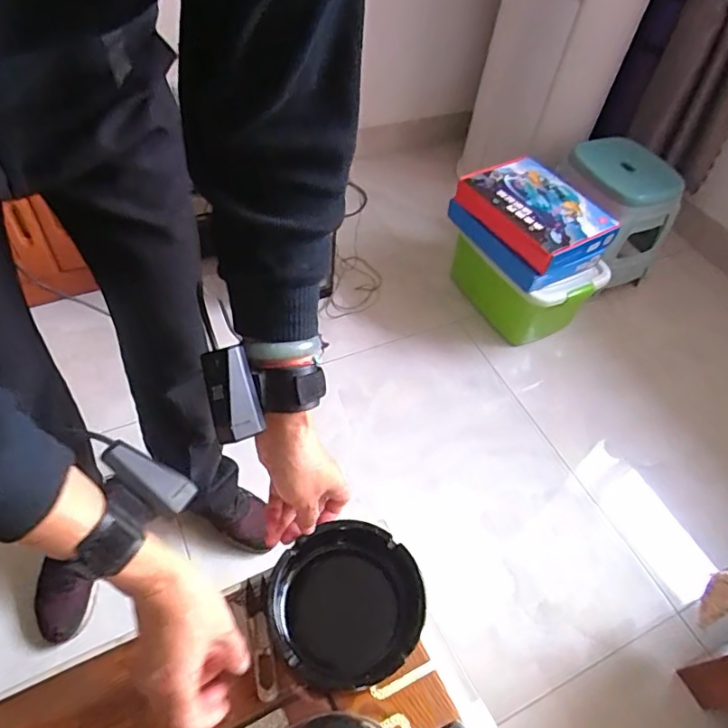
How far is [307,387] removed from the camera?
420mm

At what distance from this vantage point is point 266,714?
44.4 cm

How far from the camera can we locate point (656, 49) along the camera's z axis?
1.460m

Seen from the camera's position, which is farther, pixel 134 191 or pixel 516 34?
pixel 516 34

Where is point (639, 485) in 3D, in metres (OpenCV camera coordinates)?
(1.133, 0.500, 2.211)

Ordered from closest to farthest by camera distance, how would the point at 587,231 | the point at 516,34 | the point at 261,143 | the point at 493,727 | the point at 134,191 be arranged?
the point at 261,143, the point at 493,727, the point at 134,191, the point at 587,231, the point at 516,34

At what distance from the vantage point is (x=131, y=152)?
21.61 inches

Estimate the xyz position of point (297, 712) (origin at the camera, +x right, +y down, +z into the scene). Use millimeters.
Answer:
(-55, 290, 446)

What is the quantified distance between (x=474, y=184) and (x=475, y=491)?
0.714m

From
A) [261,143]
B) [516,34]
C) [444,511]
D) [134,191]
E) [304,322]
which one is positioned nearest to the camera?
[261,143]

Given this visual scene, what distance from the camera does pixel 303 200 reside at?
1.234 feet

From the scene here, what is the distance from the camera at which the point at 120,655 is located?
1.522 ft

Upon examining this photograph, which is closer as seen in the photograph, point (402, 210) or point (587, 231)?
point (587, 231)

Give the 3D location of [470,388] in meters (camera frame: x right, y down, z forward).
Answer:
(0.259, 0.061, 1.319)

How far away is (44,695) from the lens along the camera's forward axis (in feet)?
1.436

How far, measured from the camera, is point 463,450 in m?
1.196

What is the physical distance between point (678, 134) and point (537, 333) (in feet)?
2.504

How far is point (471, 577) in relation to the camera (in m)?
0.992

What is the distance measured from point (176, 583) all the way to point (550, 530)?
2.849 ft

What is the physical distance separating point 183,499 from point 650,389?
136.4cm

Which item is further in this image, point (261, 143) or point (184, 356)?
point (184, 356)

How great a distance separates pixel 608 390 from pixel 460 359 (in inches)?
19.00

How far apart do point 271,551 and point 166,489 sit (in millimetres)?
653
